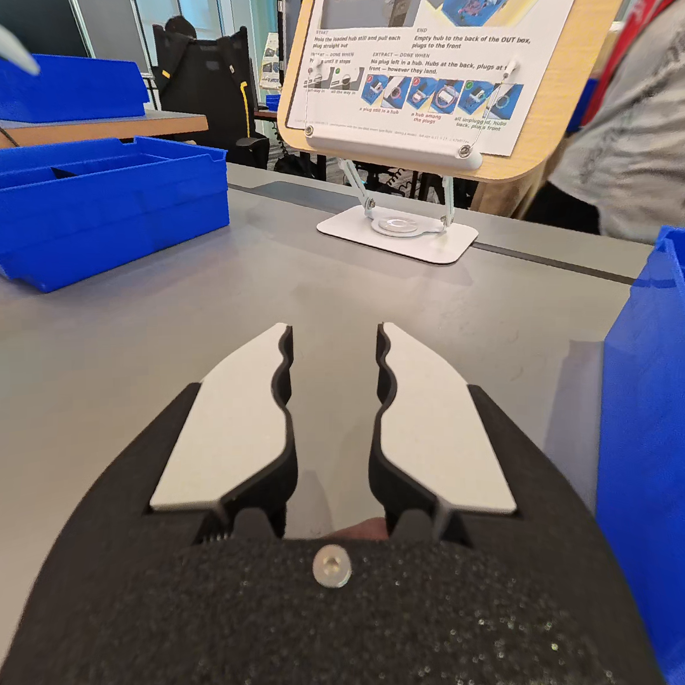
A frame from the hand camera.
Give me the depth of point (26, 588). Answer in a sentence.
Point (26, 588) has a depth from the camera of 5.4 in.

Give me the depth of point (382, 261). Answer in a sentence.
Point (382, 261) has a depth from the camera of 16.7 in.

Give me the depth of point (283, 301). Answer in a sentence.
Point (283, 301) has a depth from the camera of 13.3 in.

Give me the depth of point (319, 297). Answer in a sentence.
Point (319, 297) has a depth from the camera of 13.6 in.

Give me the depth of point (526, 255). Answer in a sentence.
Point (526, 255) has a depth from the camera of 17.9 in.

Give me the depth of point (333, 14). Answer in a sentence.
Point (333, 14) has a depth from the camera of 15.1 in.

